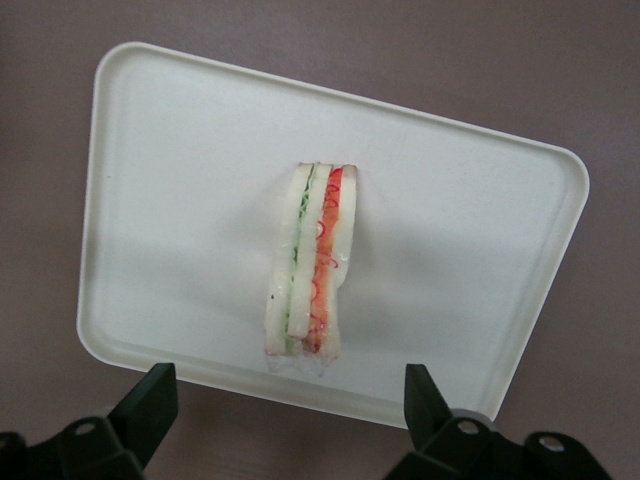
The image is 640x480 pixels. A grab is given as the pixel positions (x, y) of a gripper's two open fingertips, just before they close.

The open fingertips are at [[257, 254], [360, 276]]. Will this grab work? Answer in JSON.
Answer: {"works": true}

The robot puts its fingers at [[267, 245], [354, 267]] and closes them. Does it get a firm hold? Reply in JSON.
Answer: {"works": true}

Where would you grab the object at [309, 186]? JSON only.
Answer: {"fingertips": [[260, 250], [362, 262]]}

